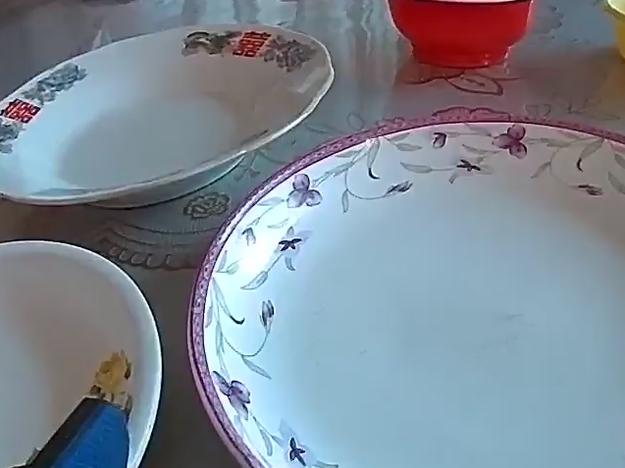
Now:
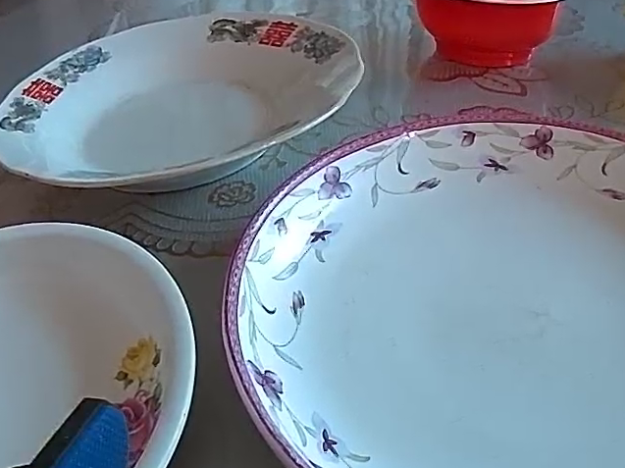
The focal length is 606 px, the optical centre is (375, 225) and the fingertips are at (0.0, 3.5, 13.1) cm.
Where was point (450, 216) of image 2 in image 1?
[422, 219]
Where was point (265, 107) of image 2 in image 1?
[237, 117]
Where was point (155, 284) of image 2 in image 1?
[124, 298]
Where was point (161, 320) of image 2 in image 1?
[130, 334]
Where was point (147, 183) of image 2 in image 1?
[122, 198]
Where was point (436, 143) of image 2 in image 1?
[406, 146]
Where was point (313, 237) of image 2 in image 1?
[282, 246]
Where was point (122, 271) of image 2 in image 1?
[93, 286]
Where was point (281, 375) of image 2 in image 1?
[248, 385]
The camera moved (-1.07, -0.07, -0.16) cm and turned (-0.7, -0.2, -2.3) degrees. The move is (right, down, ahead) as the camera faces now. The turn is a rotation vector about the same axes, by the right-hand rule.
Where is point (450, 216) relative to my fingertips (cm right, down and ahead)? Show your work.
In image 1: (422, 219)
Lens distortion: small
Without the rotation = (422, 219) rotated by (0.7, 0.2, 2.3) degrees = (424, 214)
Disparity in x = 424 - 450 = -26 px
Pixels from centre = 424 - 375 = 49 px
Depth = (focal length · move right - pixels from centre · move ahead) / disparity = (606 · (-1.07) - 49 · (-0.16)) / (-26) = (-648.42 - (-7.84)) / (-26) = -640.58 / (-26) = 24.6 cm
Right of the camera = (x - centre x) · depth / focal length = (450 - 375) · 24.6 / 606 = 3.0 cm
Down from the camera = (y - centre y) · depth / focal length = (216 - 225) · 24.6 / 606 = -0.4 cm
From the fingertips = (right, down, depth) - fingertips = (3.0, -0.4, 24.6) - (0.0, 3.5, 13.1) = (3.0, -3.9, 11.5) cm
Between the fingers? no
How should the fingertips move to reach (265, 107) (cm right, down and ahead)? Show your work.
In image 1: (237, 117)
Lens distortion: small
Without the rotation = (237, 117) rotated by (0.7, 0.2, 2.3) degrees = (244, 104)
Disparity in x = 244 - 265 = -21 px
Pixels from centre = 244 - 375 = -131 px
Depth = (focal length · move right - pixels from centre · move ahead) / disparity = (606 · (-1.07) - (-131) · (-0.16)) / (-21) = (-648.42 - 20.96) / (-21) = -669.38 / (-21) = 31.9 cm
Right of the camera ≈ -5.9 cm
Down from the camera ≈ -6.4 cm
From the fingertips = (right, down, depth) - fingertips = (-5.9, -6.4, 31.9) - (0.0, 3.5, 13.1) = (-5.9, -9.9, 18.8) cm
Between the fingers? no
